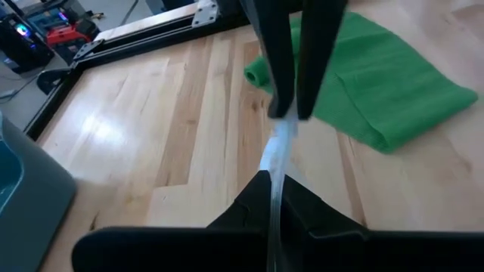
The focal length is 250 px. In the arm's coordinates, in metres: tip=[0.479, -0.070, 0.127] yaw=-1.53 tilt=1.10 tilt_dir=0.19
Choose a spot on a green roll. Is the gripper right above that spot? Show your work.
Green roll: at (387, 97)
Where the gripper would land: (298, 260)
Error right in the picture ≈ 0.121 m
Error up in the picture ≈ 0.154 m
Picture right, in the arm's axes = (cos(yaw), sin(yaw)) = (cos(-1.53), sin(-1.53)) = (0.041, -0.999)
Picture up, in the arm's axes = (-sin(yaw), cos(yaw)) = (0.999, 0.041)
Move = error right × picture right + error up × picture up = 0.121 × (0.041, -0.999) + 0.154 × (0.999, 0.041) = (0.159, -0.115) m
Target = tip + move = (0.479, -0.070) + (0.159, -0.115) = (0.638, -0.185) m
Distance to move = √(0.159² + (-0.115)²) = 0.196 m
Lined up (within 0.02 m)? 0.196 ≥ 0.02, so no
